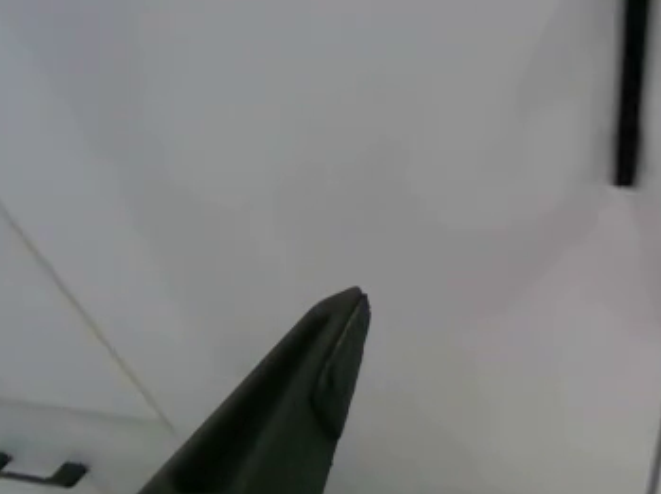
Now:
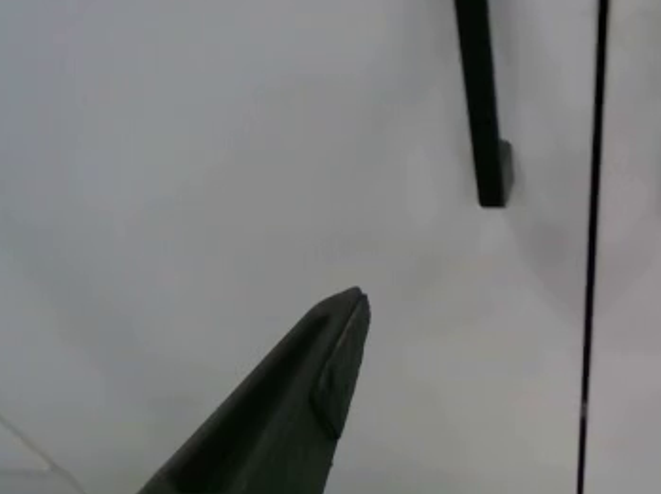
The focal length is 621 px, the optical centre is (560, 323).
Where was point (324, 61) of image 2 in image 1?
[477, 40]
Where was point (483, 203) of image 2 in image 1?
[612, 181]
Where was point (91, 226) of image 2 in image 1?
[234, 188]
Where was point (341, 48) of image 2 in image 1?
[495, 28]
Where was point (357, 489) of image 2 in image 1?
[438, 460]
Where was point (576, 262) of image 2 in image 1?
out of view
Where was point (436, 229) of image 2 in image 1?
[557, 208]
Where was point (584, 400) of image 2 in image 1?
out of view
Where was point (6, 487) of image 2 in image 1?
[113, 432]
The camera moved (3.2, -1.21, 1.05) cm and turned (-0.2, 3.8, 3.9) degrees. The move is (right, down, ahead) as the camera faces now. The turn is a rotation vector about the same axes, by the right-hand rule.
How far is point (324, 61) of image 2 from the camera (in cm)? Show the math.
Same point in image 1: (477, 40)
Lens distortion: small
Corrected for the turn = (477, 40) rotated by (0.2, -3.8, -3.9) degrees = (415, 42)
Disparity in x = 415 - 324 = 91 px
Pixels from centre = 415 - 560 = -145 px
Depth = (focal length * move right - pixels from centre * move ahead) / disparity = (621 * 3.2 - (-145) * 1.05) / 91 = (1987.2 - (-152.25)) / 91 = 2139.45 / 91 = 23.5 cm
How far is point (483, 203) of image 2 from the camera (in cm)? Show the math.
Same point in image 1: (612, 181)
Lens distortion: small
Corrected for the turn = (612, 181) rotated by (0.2, -3.8, -3.9) degrees = (561, 177)
Disparity in x = 561 - 483 = 78 px
Pixels from centre = 561 - 560 = 1 px
Depth = (focal length * move right - pixels from centre * move ahead) / disparity = (621 * 3.2 - 1 * 1.05) / 78 = (1987.2 - 1.05) / 78 = 1986.15 / 78 = 25.5 cm
